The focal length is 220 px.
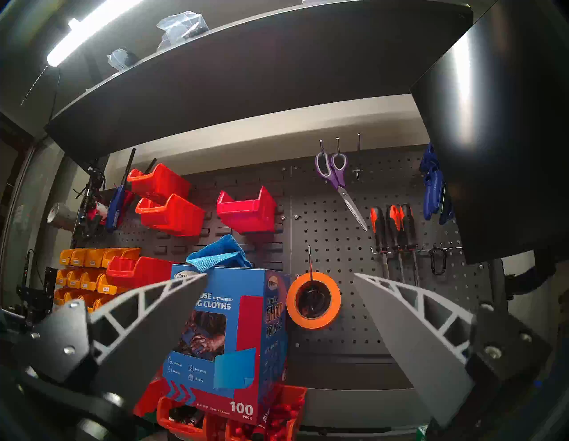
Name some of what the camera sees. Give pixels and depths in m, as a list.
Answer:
- pegboard (326, 249): 0.519 m

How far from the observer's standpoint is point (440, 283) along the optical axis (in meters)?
0.425

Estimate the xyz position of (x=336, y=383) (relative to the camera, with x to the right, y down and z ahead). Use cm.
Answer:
(11.7, 34.9, 41.3)

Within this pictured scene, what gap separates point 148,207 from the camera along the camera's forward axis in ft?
1.751

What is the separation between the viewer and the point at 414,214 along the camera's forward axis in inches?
19.31

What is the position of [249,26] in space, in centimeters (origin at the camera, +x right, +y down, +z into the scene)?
(-7.0, -43.8, 43.0)

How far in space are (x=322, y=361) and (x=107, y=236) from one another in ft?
2.721

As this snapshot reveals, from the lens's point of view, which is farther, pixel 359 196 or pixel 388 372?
pixel 359 196

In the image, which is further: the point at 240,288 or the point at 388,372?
the point at 388,372

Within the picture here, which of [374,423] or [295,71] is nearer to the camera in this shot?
[374,423]

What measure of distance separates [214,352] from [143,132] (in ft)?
2.655

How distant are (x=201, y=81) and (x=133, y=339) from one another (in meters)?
0.690

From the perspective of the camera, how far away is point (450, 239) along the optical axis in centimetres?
45.0

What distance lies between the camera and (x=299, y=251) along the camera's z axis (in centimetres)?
53.4

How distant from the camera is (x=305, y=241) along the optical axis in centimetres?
53.9

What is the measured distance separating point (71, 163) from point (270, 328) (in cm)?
171.2

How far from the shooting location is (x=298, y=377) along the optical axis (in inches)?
17.14

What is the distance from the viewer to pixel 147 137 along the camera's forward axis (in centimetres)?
78.1
